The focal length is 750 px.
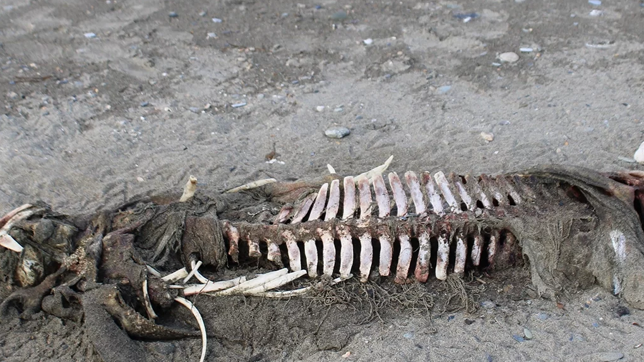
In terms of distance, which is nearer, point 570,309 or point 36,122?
point 570,309

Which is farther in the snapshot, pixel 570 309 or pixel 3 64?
pixel 3 64

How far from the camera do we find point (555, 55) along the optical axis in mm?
5223

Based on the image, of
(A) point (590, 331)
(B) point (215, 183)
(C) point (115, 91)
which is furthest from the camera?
(C) point (115, 91)

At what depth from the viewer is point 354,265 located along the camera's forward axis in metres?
3.49

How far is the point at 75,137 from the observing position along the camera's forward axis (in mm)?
4617

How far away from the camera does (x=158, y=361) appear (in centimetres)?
307

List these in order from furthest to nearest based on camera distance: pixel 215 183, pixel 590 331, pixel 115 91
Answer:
pixel 115 91 > pixel 215 183 > pixel 590 331

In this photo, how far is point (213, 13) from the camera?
5828 millimetres

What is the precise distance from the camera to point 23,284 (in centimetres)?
332

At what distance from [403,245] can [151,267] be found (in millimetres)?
1120

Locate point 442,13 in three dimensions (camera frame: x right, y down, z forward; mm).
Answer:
(908, -1250, 5713)

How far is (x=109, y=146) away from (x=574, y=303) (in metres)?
2.80

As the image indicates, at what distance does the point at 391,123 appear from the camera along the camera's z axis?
184 inches

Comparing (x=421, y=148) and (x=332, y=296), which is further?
(x=421, y=148)

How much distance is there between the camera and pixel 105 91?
502cm

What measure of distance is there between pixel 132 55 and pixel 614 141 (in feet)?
10.7

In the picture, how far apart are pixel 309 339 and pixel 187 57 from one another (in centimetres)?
281

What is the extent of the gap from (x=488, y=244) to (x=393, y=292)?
528 millimetres

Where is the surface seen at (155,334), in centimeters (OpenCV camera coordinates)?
(-70, 65, 315)

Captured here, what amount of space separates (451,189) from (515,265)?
0.48 meters

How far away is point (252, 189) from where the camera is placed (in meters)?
3.93

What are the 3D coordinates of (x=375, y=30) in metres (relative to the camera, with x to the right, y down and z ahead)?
(0.40, -1.10, 5.59)
